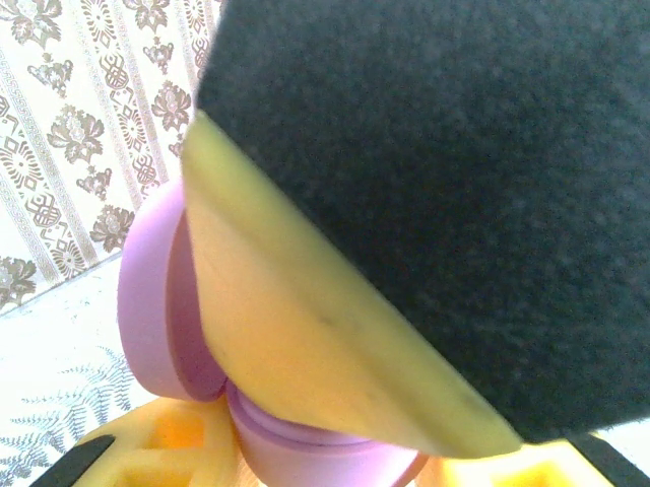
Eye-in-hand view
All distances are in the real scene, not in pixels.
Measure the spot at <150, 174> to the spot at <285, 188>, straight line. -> 62.3 centimetres
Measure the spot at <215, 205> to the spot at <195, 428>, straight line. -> 5.8 centimetres
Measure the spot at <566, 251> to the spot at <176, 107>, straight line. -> 64.3 centimetres
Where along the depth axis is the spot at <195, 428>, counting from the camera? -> 7.3 centimetres
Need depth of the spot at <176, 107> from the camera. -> 58.7 centimetres
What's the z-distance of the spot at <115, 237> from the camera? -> 57.0 centimetres
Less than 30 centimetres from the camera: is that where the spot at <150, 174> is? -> Nope
